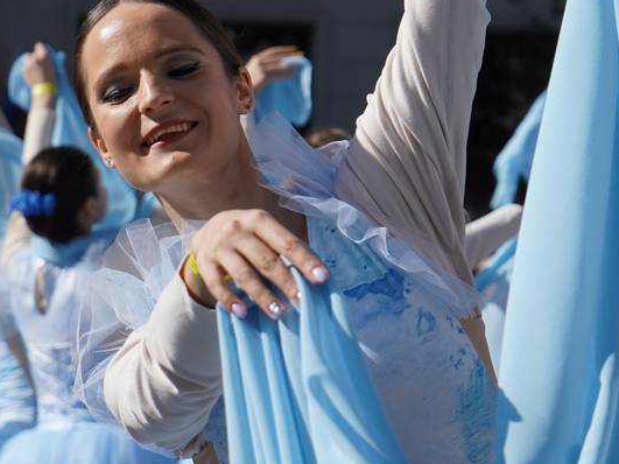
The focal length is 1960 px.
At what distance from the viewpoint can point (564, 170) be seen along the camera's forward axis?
248cm

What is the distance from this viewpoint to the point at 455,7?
2847 mm

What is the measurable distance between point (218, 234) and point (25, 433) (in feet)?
14.8

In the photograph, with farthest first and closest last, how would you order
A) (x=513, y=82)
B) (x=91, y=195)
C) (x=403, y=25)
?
(x=513, y=82) → (x=91, y=195) → (x=403, y=25)

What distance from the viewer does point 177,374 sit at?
8.32ft

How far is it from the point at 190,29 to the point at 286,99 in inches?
208

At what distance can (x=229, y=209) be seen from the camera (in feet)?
9.03

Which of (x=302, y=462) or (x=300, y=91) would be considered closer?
(x=302, y=462)

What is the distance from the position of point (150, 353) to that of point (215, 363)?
0.09 meters

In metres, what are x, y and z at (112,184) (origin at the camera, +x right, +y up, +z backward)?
(-0.73, 0.17, -7.34)

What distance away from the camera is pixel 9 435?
7328mm

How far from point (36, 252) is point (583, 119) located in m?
4.23

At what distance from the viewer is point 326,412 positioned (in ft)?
7.61

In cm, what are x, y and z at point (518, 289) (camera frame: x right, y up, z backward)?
(26, -7, -247)

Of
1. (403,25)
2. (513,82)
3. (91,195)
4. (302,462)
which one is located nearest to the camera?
(302,462)

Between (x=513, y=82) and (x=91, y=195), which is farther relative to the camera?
(x=513, y=82)

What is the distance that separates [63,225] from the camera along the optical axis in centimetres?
643

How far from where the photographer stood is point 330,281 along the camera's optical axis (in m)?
2.42

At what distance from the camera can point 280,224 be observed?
2.41 metres

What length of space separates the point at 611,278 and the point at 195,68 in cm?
69

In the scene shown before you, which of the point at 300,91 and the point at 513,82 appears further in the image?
the point at 513,82

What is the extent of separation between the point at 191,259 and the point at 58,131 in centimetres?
502

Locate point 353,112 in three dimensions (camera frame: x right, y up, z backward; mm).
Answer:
(526, 1409, -23263)
